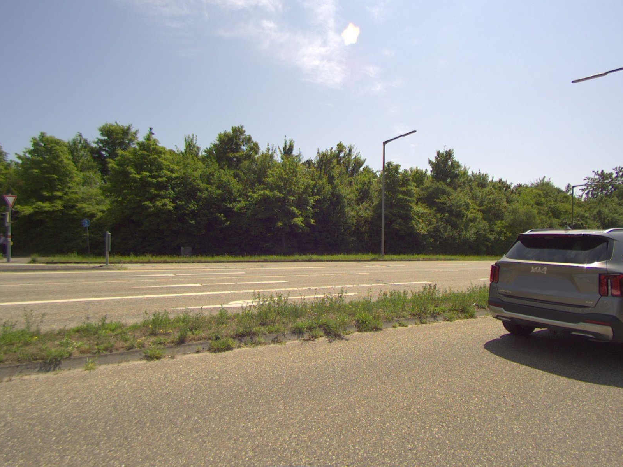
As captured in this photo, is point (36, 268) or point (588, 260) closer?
point (588, 260)

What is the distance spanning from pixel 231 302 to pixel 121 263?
1269cm

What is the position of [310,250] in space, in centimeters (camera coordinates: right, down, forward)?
(-10, 135, 3254)

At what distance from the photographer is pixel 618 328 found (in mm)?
4481

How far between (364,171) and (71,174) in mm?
28981

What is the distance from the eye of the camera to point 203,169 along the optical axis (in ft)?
98.5

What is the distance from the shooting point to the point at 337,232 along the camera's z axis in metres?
33.0

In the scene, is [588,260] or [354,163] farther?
[354,163]

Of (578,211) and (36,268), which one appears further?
(578,211)

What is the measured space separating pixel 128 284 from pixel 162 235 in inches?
790

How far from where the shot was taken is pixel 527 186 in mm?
55052

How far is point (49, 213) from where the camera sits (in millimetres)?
29755

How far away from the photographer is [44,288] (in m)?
9.52

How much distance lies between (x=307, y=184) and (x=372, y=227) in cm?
742

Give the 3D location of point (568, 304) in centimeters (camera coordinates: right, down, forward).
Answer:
(285, 76, 434)

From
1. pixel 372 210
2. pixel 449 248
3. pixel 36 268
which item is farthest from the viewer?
pixel 449 248

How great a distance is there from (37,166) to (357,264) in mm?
26864

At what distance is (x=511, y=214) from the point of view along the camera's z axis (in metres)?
43.5

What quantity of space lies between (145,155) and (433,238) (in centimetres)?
2717

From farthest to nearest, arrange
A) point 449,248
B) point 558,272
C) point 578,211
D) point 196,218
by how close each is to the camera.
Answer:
point 578,211 > point 449,248 > point 196,218 > point 558,272

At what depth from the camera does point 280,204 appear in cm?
2930

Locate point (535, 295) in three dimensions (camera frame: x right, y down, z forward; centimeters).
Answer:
(262, 69, 455)

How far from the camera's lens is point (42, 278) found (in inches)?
458
